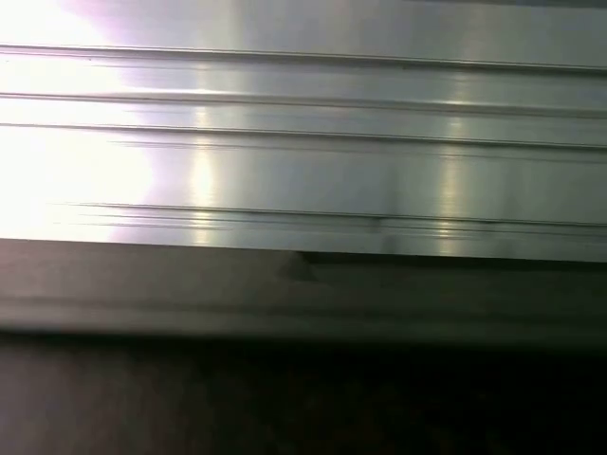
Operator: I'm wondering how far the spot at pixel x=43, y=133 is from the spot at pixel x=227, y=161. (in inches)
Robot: approx. 4.0 inches
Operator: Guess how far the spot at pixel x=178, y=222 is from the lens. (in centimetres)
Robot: approx. 21.3 centimetres
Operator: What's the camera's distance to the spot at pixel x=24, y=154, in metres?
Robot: approx. 0.204 metres
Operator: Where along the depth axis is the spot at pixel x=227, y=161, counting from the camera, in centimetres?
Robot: approx. 20.6 centimetres
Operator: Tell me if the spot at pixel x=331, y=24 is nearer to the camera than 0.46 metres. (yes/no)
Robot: yes
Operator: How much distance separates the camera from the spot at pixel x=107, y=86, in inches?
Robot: approx. 7.6 inches
